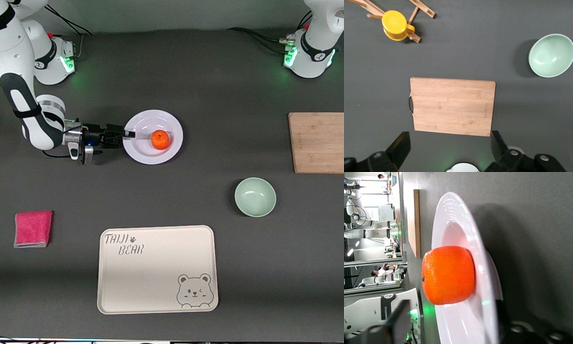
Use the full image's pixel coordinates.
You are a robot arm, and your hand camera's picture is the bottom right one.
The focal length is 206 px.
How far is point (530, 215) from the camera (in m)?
0.14
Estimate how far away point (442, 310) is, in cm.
29.2
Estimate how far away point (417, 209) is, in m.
0.69
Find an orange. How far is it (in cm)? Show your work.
Pixel: (448, 274)
Edge pixels: (449, 245), (449, 303)
Span in pixels = 303 − 245 = 58 px
Real span ≈ 6.3 cm
Distance from the camera = focal length × real span / span in pixels = 206 × 6.3 / 58 = 22.4 cm
